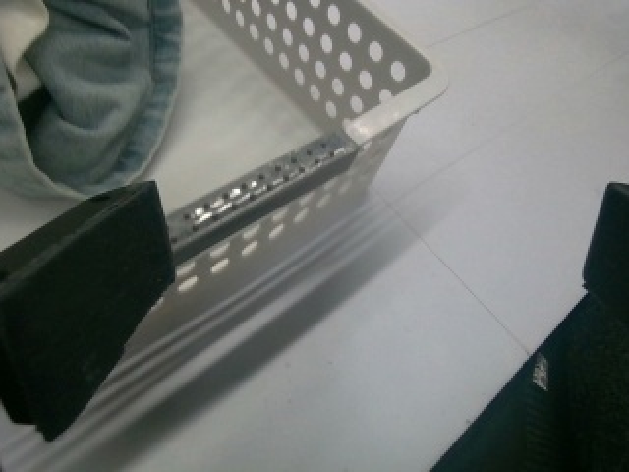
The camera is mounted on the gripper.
**distance pixel (421, 117) and the denim located at (77, 89)
[millimetres] Just the number.**
196

**How far into the scene is pixel (146, 201), counting from the camera? [millimetres] Just the number.**
81

**How far does pixel (146, 201) sit from pixel (398, 264)? [millimetres] Just the number.**
158

